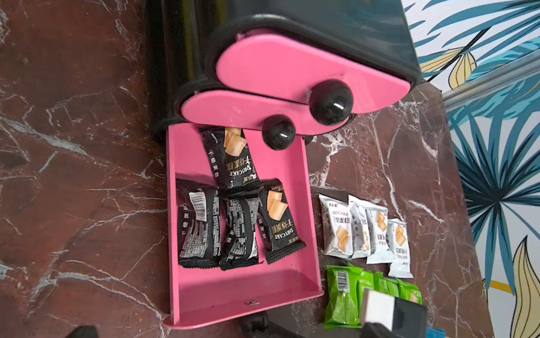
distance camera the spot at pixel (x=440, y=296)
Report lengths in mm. 548
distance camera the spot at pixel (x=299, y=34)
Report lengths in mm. 164
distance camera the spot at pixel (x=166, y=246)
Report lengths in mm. 255
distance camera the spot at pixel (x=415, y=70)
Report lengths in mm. 240
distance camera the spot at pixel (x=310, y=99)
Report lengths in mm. 214
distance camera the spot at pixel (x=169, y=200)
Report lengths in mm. 228
